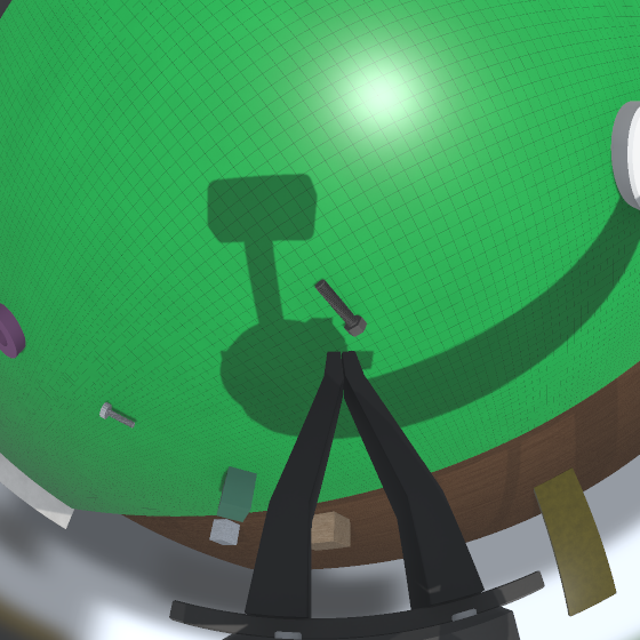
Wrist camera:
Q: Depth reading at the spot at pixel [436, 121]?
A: I'd say 0.128 metres.
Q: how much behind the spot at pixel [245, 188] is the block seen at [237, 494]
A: 0.145 metres behind.
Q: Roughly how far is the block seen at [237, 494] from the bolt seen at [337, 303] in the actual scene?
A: Straight line: 0.266 metres.
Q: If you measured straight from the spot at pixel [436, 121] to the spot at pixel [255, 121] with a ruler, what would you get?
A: 0.098 metres
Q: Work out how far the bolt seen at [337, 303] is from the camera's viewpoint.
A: I'd say 0.184 metres.
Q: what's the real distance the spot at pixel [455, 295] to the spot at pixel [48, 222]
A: Around 0.316 metres.
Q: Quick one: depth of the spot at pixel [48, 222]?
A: 0.159 metres or so.
